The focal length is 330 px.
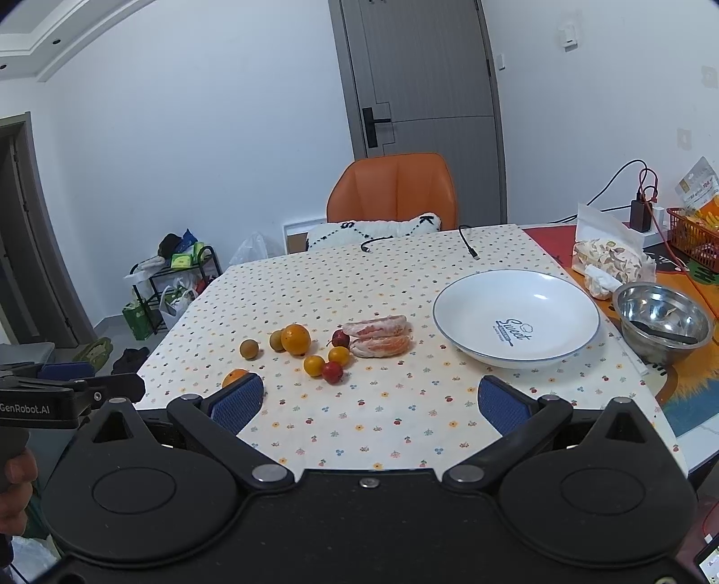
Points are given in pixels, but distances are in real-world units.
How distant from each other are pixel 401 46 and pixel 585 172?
123.1cm

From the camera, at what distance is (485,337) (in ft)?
1.28

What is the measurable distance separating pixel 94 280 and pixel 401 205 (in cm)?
260.2

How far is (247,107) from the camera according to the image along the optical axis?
165.0 cm

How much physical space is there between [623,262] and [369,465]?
0.45m

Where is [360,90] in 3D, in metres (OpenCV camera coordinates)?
(-0.053, -1.153, 1.626)

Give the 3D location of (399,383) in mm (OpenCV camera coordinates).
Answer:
(32, 94, 355)

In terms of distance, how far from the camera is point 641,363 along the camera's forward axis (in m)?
0.28

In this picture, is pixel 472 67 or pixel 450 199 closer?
pixel 450 199

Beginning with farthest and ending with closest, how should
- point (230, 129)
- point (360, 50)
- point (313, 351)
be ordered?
1. point (230, 129)
2. point (360, 50)
3. point (313, 351)

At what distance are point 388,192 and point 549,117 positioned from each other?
2.719 ft

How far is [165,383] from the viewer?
15.86 inches

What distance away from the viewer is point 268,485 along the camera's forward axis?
2.05 inches

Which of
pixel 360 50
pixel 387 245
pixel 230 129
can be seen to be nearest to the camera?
pixel 387 245

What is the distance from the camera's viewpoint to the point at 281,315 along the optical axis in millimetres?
531

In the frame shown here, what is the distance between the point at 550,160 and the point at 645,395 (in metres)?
1.35

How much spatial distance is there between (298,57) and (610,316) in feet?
6.38

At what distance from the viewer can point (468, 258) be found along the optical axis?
618 millimetres

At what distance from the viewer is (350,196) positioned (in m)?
1.19

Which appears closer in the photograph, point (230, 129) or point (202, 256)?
point (230, 129)

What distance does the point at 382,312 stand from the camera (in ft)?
1.61

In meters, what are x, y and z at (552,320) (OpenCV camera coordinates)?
(0.237, 0.031, 0.389)

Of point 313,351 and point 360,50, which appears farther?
point 360,50
